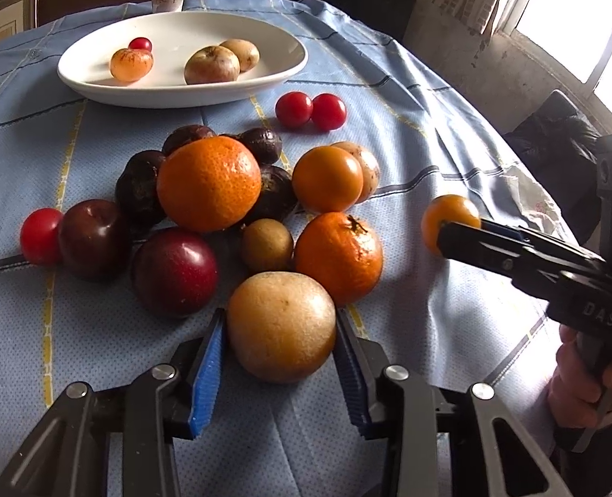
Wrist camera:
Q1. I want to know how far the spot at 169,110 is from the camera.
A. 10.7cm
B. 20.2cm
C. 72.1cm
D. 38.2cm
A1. B. 20.2cm

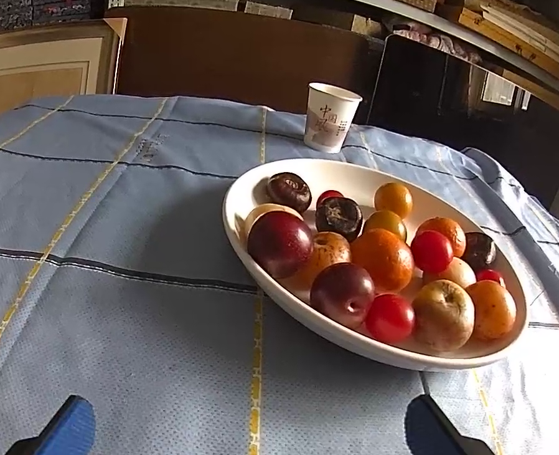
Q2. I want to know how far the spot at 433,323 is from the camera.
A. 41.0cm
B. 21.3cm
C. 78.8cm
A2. B. 21.3cm

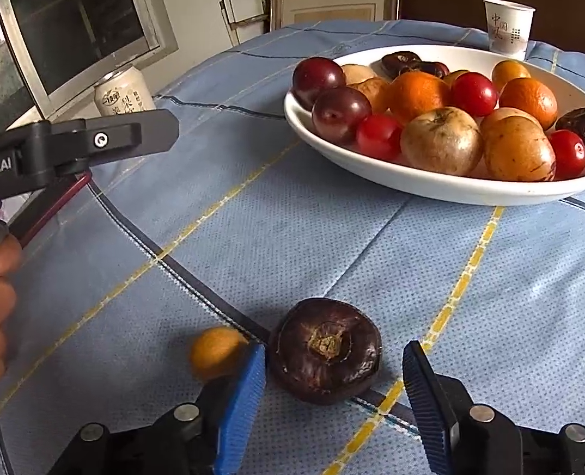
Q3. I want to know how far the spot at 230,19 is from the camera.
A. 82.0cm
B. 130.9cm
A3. B. 130.9cm

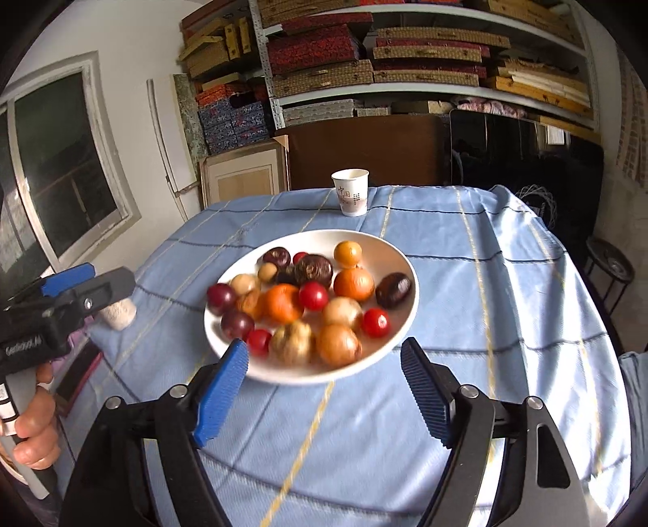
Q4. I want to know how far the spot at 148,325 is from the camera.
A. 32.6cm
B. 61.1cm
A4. A. 32.6cm

